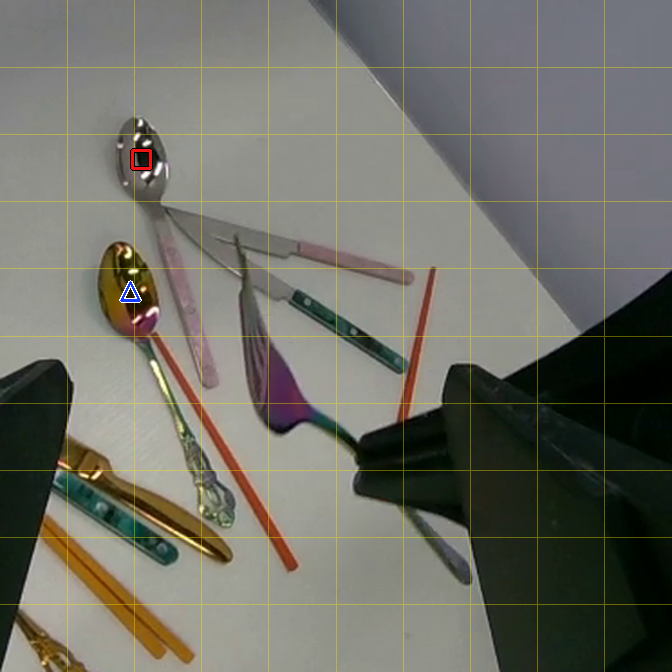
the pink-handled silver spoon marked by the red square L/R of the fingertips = left
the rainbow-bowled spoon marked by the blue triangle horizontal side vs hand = left
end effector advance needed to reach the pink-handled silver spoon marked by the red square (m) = 0.327
